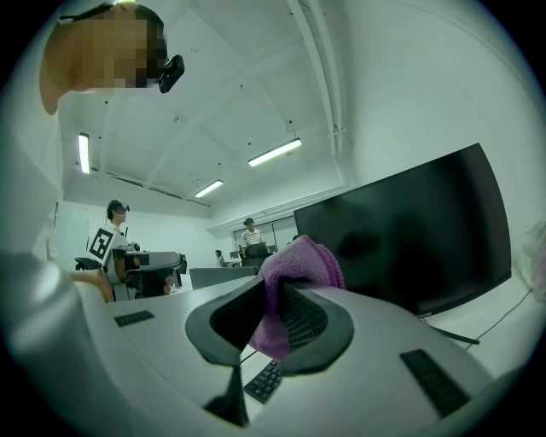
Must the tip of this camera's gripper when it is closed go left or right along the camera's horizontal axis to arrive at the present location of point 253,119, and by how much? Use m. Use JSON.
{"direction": "left", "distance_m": 0.365}

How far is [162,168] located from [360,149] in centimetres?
491.9

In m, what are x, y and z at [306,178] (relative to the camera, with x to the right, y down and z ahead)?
(1.003, -1.058, 3.631)

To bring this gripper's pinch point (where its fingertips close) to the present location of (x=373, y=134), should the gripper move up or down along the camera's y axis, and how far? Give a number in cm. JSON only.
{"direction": "up", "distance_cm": 122.7}

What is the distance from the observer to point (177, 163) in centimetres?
290.1

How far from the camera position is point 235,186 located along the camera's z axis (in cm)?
459.8

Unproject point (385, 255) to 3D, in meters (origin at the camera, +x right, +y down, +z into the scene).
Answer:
(0.266, 0.096, 0.240)

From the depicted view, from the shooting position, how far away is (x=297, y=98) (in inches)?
73.47

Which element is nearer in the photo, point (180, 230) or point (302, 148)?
point (302, 148)

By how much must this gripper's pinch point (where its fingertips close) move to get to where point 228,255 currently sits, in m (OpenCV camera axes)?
(-1.802, 1.615, 4.898)

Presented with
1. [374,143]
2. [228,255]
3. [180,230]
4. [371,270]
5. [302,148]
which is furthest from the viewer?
[228,255]

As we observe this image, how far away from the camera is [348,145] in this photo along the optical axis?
108.19 inches

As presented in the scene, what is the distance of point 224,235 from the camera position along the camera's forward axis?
5168 millimetres

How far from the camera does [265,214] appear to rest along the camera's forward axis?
157.59 inches

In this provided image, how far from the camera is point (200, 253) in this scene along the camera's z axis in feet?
14.62

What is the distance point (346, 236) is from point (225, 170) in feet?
12.83

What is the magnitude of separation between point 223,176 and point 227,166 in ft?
1.64

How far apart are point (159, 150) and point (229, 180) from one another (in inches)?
90.55

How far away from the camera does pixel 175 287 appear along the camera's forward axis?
4.094 feet

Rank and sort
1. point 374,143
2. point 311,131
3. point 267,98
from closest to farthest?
point 374,143 → point 267,98 → point 311,131

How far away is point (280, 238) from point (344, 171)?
2755 millimetres

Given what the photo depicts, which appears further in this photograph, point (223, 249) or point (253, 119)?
point (223, 249)

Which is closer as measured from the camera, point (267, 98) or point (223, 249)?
point (267, 98)

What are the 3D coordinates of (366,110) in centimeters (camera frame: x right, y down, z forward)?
(131.0, -145.7, 126.0)

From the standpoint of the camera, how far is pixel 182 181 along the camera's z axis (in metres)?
3.72

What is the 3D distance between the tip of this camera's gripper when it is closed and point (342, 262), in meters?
0.28

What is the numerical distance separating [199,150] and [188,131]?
0.73 meters
